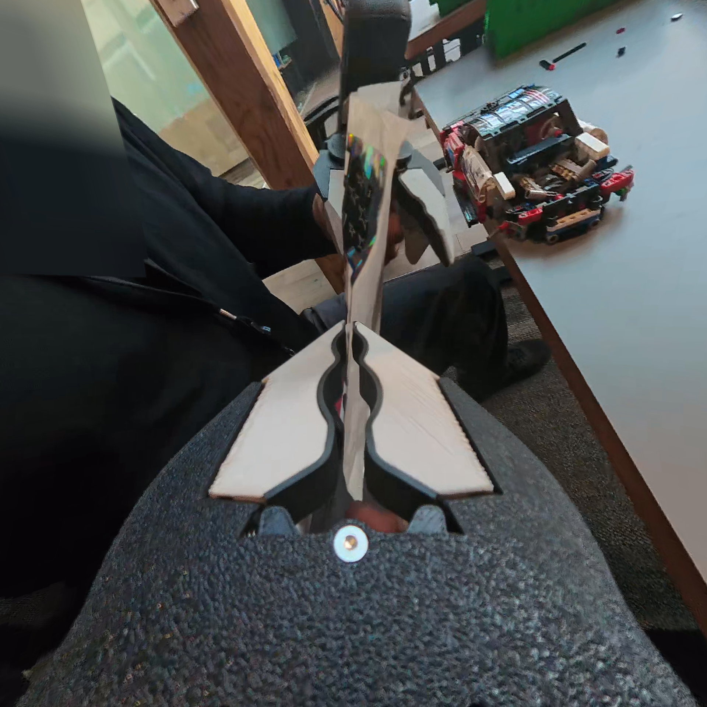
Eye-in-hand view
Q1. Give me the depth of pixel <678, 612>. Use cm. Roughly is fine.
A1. Pixel <678, 612> sits about 53 cm away.

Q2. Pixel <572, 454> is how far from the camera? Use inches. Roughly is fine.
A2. It's roughly 29 in from the lens.

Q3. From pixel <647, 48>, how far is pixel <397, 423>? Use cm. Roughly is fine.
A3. Just about 65 cm.

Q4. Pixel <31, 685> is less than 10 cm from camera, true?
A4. no

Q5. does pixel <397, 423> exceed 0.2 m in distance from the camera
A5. no

